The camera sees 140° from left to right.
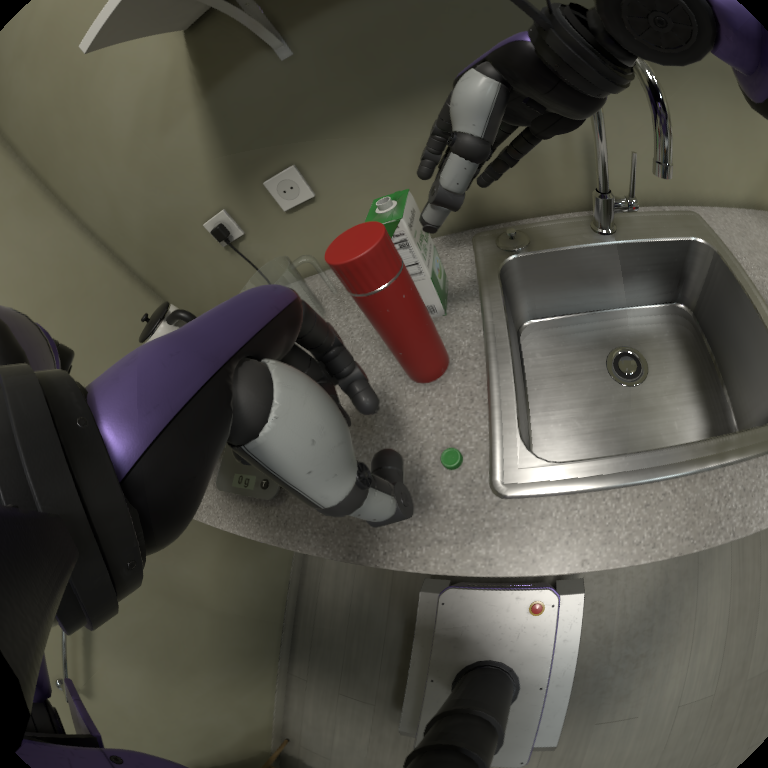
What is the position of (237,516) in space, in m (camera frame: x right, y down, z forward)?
(-0.255, 0.230, 0.473)

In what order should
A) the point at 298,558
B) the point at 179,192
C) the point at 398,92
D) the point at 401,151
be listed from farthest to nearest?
the point at 298,558, the point at 179,192, the point at 401,151, the point at 398,92

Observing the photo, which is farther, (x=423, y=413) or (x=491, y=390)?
(x=423, y=413)

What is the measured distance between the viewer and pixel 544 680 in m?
0.520

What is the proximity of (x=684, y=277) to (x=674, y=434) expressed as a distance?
331 millimetres

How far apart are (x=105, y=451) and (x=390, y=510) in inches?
6.89

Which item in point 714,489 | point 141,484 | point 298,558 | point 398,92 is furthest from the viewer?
point 298,558

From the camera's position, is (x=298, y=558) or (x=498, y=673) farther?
(x=298, y=558)

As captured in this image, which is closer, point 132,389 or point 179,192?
point 132,389

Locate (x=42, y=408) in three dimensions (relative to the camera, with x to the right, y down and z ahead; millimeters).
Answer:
(-86, 6, 45)

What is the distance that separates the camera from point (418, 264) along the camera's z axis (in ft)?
1.355

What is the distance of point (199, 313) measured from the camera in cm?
93.3

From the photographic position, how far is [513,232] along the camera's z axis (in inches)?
19.42

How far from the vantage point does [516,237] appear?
50.8 cm

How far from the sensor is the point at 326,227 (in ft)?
2.065

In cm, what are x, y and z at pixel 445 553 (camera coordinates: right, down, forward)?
(7.0, 19.4, 31.9)

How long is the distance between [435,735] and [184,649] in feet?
3.050

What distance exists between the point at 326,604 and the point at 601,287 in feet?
5.038

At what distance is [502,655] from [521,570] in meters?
0.705

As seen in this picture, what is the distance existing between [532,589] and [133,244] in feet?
5.062

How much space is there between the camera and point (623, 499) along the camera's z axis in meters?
0.258

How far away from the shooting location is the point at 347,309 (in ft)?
2.026

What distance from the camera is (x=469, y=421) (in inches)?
15.40
